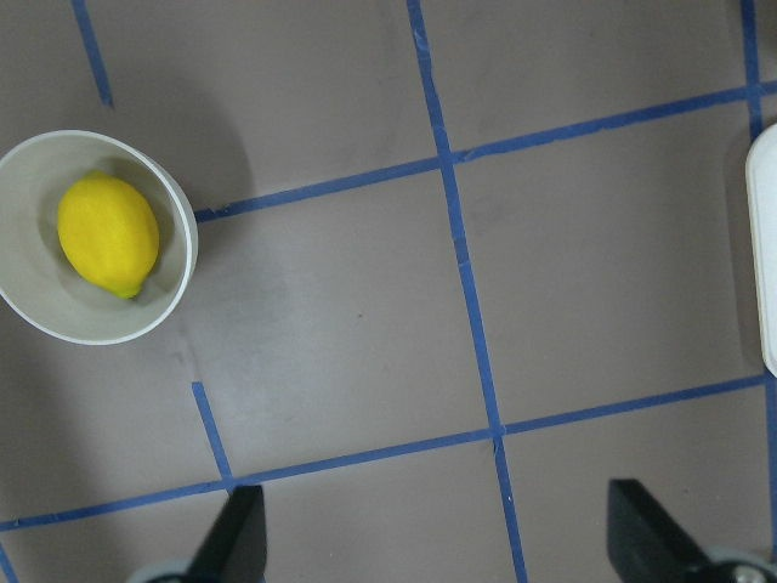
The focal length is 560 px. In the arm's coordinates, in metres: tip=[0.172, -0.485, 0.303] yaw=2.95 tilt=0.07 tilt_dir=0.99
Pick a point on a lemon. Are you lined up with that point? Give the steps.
Lemon: at (106, 224)
Going straight down, the gripper lands at: (415, 297)
Offset right in the picture ~ -0.216 m
Offset up in the picture ~ 0.067 m
Picture right, in the arm's axes = (cos(yaw), sin(yaw)) = (cos(2.95), sin(2.95)) = (-0.982, 0.190)
Picture up, in the arm's axes = (-sin(yaw), cos(yaw)) = (-0.190, -0.982)
Move = offset right * picture right + offset up * picture up = -0.216 * (-0.982, 0.190) + 0.067 * (-0.190, -0.982) = (0.199, -0.107) m
Goal = tip + move = (0.172, -0.485) + (0.199, -0.107) = (0.371, -0.592) m
Length of the move = sqrt(0.199**2 + (-0.107)**2) = 0.226 m
Lined up (within 0.02 m)? 0.226 >= 0.02, so no
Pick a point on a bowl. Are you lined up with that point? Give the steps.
Bowl: at (41, 286)
Going straight down, the gripper lands at: (415, 297)
Offset right in the picture ~ -0.279 m
Offset up in the picture ~ 0.021 m
Picture right, in the arm's axes = (cos(yaw), sin(yaw)) = (cos(2.95), sin(2.95)) = (-0.982, 0.190)
Picture up, in the arm's axes = (-sin(yaw), cos(yaw)) = (-0.190, -0.982)
Move = offset right * picture right + offset up * picture up = -0.279 * (-0.982, 0.190) + 0.021 * (-0.190, -0.982) = (0.270, -0.074) m
Goal = tip + move = (0.172, -0.485) + (0.270, -0.074) = (0.442, -0.559) m
Length of the move = sqrt(0.270**2 + (-0.074)**2) = 0.280 m
Lined up (within 0.02 m)? 0.280 >= 0.02, so no
